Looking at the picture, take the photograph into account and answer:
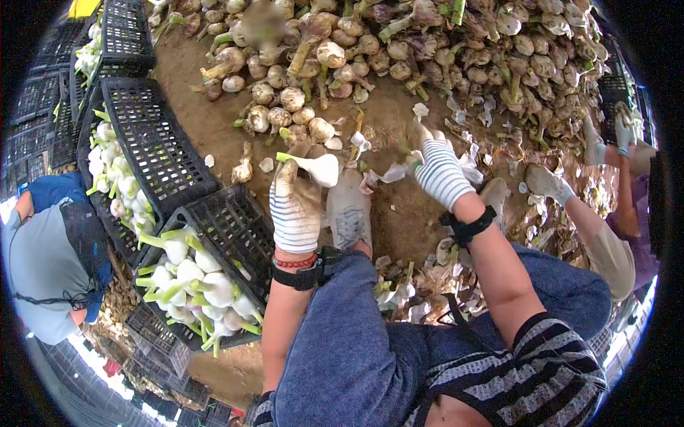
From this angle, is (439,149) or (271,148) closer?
(439,149)

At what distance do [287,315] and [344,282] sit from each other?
10.0 centimetres

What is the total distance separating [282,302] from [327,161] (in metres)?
0.215

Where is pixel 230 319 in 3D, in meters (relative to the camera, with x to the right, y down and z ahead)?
(-0.218, 0.237, 0.380)

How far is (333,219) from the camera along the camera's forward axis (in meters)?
0.481

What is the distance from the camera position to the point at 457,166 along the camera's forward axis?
29.8cm

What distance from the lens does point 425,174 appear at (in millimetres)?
313

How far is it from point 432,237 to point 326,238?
274 mm

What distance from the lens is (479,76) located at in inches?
12.97

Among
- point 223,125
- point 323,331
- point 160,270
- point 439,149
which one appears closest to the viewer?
point 323,331

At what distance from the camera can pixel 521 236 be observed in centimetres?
51.2

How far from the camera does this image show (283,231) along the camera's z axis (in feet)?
0.927

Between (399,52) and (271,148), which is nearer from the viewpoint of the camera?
(399,52)

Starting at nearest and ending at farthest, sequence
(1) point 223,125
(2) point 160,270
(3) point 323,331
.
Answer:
(3) point 323,331 → (2) point 160,270 → (1) point 223,125

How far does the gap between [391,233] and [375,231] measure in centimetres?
4.1

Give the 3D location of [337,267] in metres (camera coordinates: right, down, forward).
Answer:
(0.006, 0.098, 0.344)

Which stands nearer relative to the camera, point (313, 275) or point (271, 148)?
point (313, 275)

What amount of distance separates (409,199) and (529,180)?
1.333 feet

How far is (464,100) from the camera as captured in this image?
1.291 ft

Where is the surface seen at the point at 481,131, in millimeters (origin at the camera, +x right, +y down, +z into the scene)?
(372, -189, 433)

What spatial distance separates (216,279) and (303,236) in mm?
195

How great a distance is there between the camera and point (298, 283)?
0.305 m

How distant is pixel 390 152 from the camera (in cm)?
46.0
